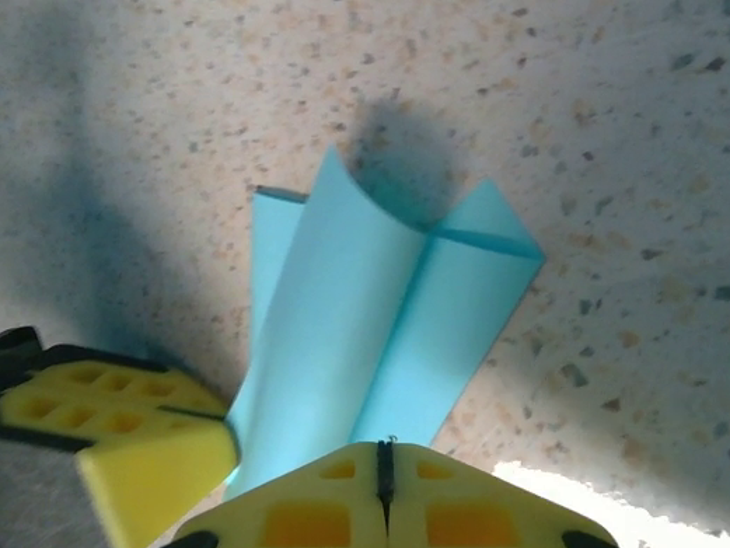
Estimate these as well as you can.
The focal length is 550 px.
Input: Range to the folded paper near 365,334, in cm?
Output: 11.6
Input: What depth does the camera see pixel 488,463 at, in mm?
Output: 112
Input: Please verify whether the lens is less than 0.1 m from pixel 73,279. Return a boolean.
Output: false
